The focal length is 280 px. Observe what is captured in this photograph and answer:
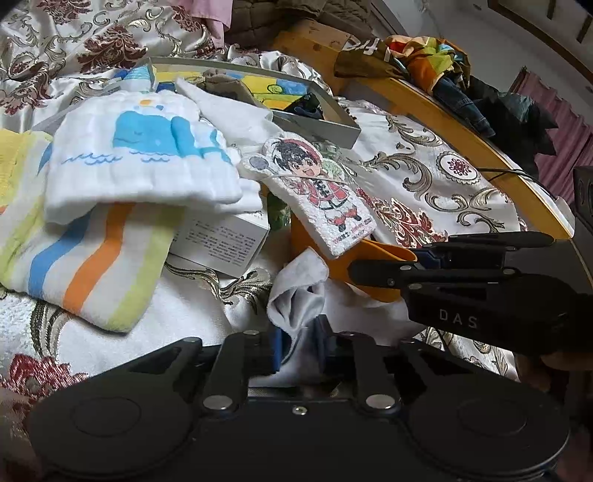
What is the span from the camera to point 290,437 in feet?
0.16

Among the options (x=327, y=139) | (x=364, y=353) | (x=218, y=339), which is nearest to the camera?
(x=364, y=353)

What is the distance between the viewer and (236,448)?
4.5 cm

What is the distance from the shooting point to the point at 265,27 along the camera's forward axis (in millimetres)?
641

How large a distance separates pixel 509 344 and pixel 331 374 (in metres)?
0.08

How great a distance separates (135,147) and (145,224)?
3.7 cm

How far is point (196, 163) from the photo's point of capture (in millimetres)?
119

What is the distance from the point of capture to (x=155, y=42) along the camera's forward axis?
0.41 m

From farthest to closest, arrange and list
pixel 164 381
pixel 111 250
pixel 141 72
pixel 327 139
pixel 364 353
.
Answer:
pixel 327 139 → pixel 141 72 → pixel 111 250 → pixel 364 353 → pixel 164 381

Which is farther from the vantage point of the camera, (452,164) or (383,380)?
(452,164)

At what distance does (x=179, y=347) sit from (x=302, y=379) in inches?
2.14

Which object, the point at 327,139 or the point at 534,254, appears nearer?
the point at 534,254

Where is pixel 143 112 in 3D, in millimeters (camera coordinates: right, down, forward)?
(-88, -80, 123)

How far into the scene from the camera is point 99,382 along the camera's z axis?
5.5 cm

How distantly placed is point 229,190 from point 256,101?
0.785 feet

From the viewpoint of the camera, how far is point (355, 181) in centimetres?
36.9

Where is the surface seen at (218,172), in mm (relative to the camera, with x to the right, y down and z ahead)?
(-39, -40, 125)

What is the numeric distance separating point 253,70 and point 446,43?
1.758 ft

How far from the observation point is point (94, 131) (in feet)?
0.32

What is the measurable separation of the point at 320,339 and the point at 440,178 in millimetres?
406

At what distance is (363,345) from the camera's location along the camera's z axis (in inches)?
3.65

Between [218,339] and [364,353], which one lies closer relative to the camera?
[364,353]

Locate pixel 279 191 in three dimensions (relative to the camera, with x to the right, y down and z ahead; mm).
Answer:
(-13, -40, 169)
